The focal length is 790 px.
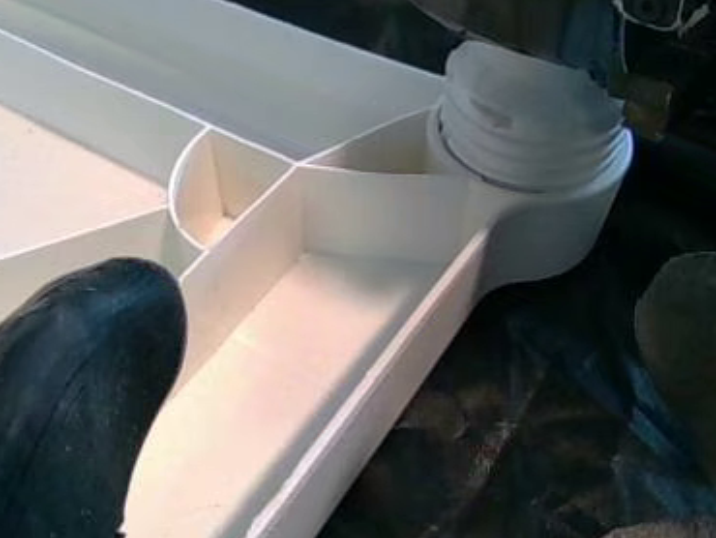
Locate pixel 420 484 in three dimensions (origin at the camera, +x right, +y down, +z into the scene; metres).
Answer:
(0.012, 0.041, 0.150)

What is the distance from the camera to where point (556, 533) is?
0.144 m

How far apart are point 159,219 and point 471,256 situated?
0.230 feet

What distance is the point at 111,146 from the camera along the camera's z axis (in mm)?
209

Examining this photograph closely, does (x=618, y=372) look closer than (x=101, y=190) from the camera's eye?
Yes

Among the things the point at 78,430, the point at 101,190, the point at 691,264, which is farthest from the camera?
the point at 101,190

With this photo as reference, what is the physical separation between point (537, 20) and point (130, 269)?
81mm

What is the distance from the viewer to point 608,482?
0.150 m

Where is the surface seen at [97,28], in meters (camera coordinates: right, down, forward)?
(-0.083, -0.077, 0.246)

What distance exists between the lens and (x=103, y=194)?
201 millimetres

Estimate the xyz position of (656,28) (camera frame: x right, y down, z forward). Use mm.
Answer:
(45, -37, 118)

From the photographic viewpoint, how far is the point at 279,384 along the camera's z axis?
0.159 meters

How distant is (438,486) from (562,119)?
74 mm

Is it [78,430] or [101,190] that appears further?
[101,190]

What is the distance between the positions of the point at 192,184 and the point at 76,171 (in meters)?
0.043

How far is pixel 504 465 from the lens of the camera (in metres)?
0.153

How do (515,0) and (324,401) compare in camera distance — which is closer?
(515,0)

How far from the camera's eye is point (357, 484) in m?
0.149

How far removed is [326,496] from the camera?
131mm

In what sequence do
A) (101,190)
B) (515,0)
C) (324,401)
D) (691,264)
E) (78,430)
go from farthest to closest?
(101,190) → (324,401) → (515,0) → (691,264) → (78,430)

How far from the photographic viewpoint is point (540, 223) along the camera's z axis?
6.42 inches

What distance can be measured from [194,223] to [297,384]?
1.99 inches

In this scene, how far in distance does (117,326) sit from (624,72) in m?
0.092
